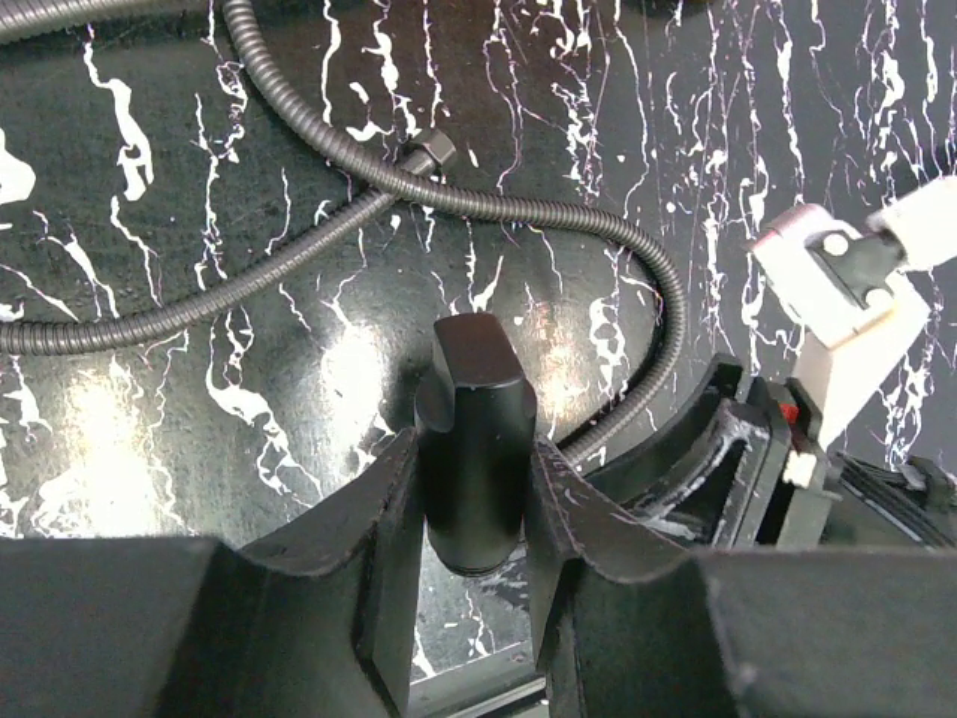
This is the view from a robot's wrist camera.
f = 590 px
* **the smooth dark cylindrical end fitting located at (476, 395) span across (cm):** 2.3
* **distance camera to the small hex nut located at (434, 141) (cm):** 29.5
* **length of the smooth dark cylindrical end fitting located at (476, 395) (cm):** 6.1
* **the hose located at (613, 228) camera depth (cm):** 36.0
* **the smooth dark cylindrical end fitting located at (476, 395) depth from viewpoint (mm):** 108
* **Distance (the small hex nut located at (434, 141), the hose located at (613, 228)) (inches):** 5.0
